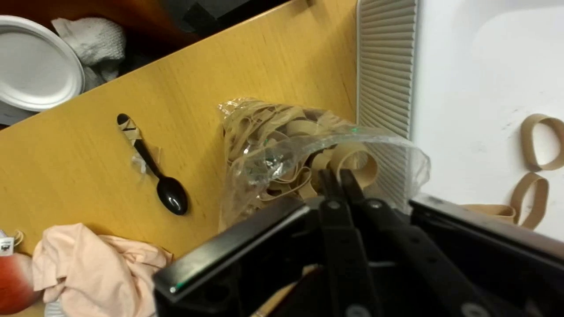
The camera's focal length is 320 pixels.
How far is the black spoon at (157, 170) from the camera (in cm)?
42.3
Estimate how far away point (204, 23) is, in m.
0.387
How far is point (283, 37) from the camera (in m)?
0.389
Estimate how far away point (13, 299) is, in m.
0.446
